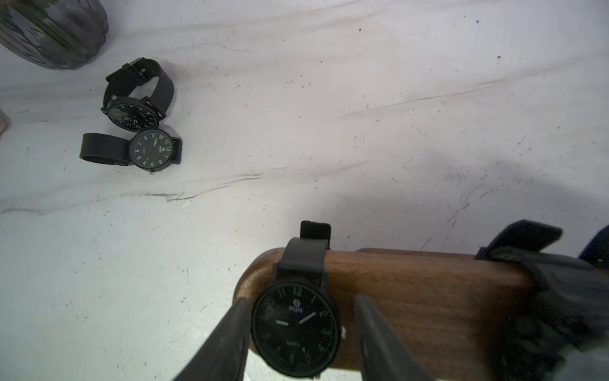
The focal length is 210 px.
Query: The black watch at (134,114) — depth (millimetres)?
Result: 204 mm.
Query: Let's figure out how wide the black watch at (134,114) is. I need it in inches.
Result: 2.5 in wide.
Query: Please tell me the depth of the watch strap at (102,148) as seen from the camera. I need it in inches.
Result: I'd estimate 7.6 in.
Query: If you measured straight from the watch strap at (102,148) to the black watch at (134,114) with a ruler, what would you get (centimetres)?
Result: roughly 4.0 cm
